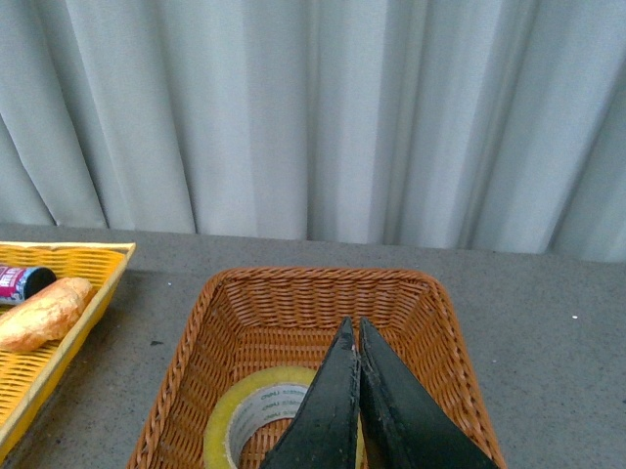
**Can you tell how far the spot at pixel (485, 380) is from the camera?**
37.6 cm.

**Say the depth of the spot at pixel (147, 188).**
54.7 cm.

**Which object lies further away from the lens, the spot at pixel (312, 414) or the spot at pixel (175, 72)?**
The spot at pixel (175, 72).

